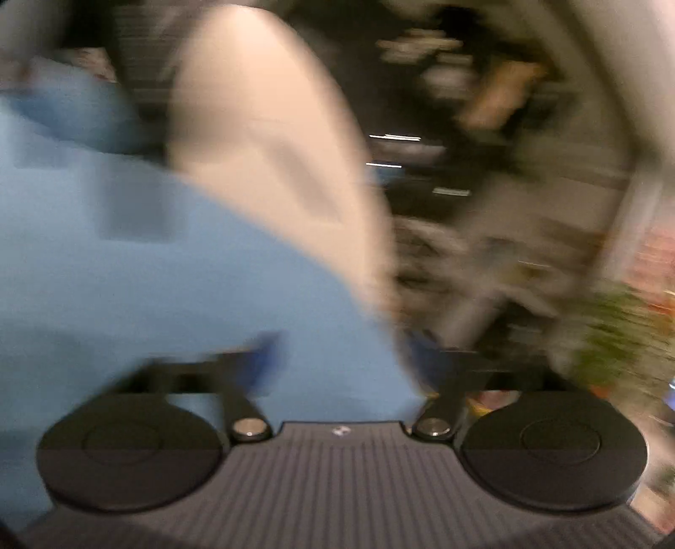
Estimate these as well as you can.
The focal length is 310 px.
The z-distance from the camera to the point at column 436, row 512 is 4 cm.
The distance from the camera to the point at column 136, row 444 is 4 cm.
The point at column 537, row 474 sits 4 cm from the camera.
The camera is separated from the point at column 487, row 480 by 4 cm.
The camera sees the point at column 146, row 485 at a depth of 4 cm.
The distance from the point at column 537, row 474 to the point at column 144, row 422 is 8 cm.
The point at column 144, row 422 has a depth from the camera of 5 cm.
